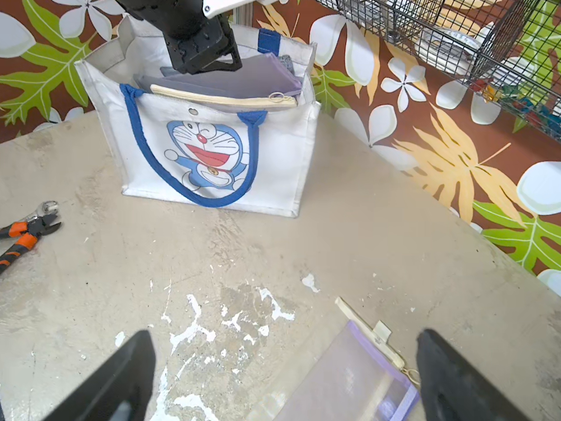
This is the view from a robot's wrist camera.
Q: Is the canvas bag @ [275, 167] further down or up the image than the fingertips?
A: up
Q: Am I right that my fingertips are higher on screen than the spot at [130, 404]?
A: yes
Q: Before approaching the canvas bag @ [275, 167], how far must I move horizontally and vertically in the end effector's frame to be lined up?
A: 1.6 centimetres left, then 11.5 centimetres down
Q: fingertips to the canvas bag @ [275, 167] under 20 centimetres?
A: no
